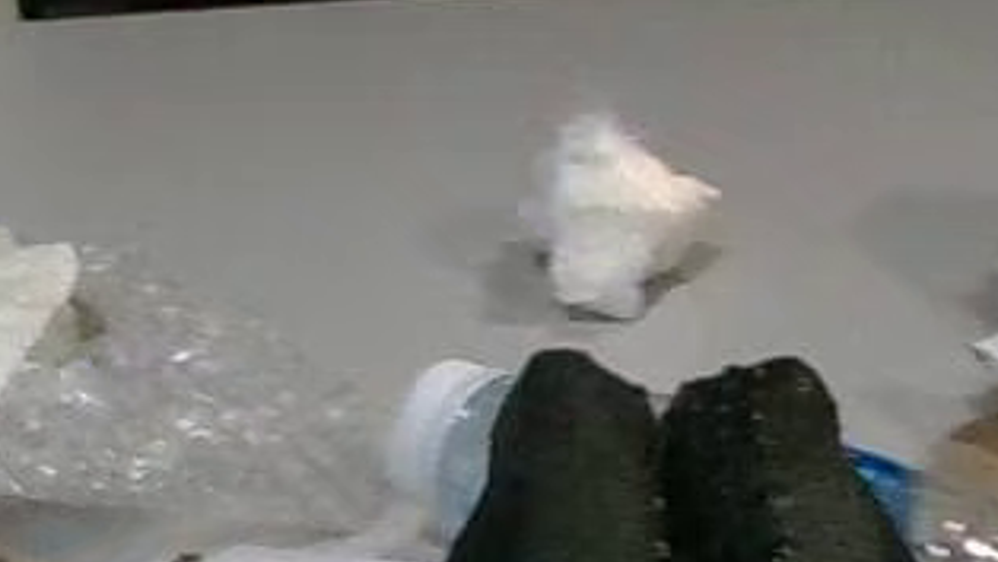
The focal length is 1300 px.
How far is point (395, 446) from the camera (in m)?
0.221
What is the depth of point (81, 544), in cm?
23.3
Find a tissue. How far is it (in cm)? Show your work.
Position in the image: (615, 220)
Edge pixels: (554, 295), (650, 153)
Size in the image = sqrt((650 - 554)^2 + (295 - 153)^2) = 171 px
Actual size: about 4.6 cm
Distance from the camera = focal length * actual size / size in the image = 1300 * 4.6 / 171 = 35.0 cm
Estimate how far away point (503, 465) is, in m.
0.082
